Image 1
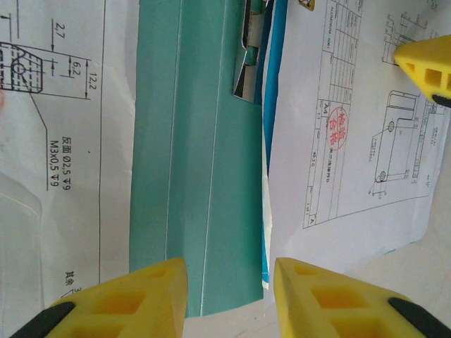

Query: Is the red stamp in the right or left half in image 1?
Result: Right.
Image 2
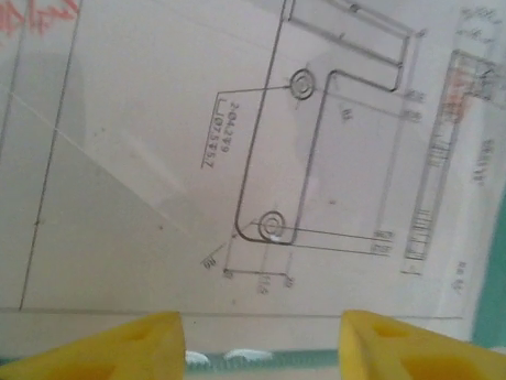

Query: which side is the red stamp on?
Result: Left.
